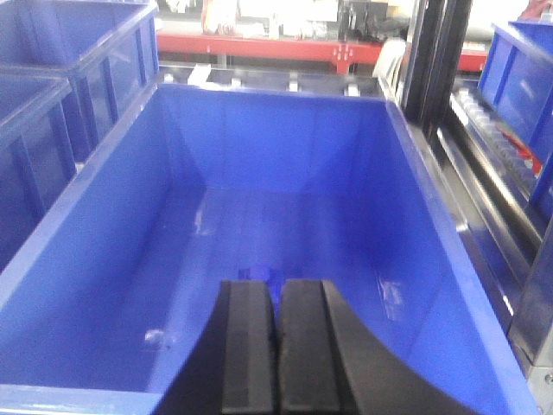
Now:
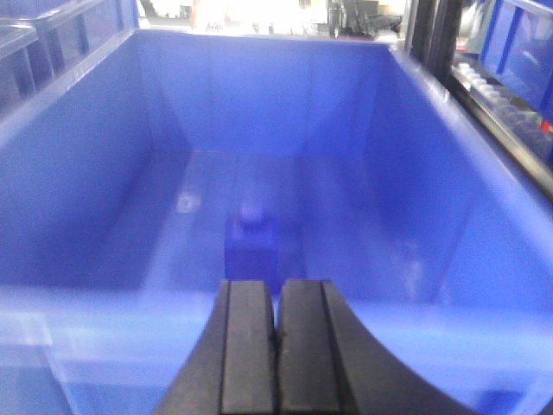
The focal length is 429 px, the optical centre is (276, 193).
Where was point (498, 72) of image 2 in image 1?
[496, 101]
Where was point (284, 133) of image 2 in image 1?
[290, 173]
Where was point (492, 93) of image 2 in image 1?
[487, 125]
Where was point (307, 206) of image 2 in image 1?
[308, 246]
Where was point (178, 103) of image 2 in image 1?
[194, 146]
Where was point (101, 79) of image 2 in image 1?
[130, 142]
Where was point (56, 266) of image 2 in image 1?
[95, 313]
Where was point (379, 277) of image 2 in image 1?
[368, 320]
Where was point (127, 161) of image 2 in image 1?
[150, 204]
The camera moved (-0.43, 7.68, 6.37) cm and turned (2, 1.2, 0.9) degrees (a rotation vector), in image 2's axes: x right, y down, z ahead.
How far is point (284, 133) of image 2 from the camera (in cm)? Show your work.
Same point in image 1: (290, 173)
Lens distortion: small
Without the rotation = (290, 173) rotated by (-2, -1.2, -0.9) degrees = (281, 188)
Disparity in y = 188 - 133 = 55 px
Pixels from centre = 188 - 193 = -5 px
Depth = (focal length * move down - pixels from centre * move ahead) / disparity = (429 * 7.68 - (-5) * 6.37) / 55 = (3294.72 - (-31.85)) / 55 = 3326.57 / 55 = 60.5 cm
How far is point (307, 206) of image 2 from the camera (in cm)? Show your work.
Same point in image 1: (308, 246)
Lens distortion: small
Without the rotation = (308, 246) rotated by (-2, -1.2, -0.9) degrees = (300, 261)
Disparity in y = 261 - 206 = 55 px
Pixels from centre = 261 - 193 = 68 px
Depth = (focal length * move down - pixels from centre * move ahead) / disparity = (429 * 7.68 - 68 * 6.37) / 55 = (3294.72 - 433.16) / 55 = 2861.56 / 55 = 52.0 cm
